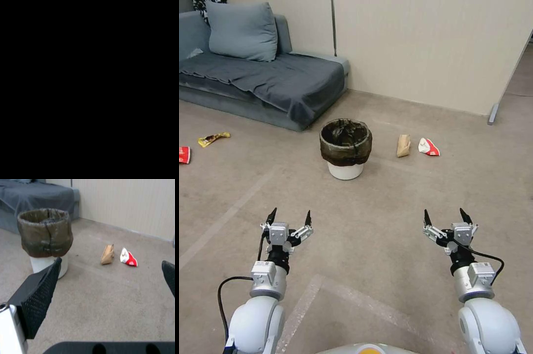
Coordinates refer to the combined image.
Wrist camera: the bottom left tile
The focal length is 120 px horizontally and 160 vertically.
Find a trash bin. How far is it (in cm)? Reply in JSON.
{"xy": [45, 238], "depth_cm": 55.7}
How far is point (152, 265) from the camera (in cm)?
90.9
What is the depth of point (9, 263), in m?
0.765
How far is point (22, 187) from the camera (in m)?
1.050
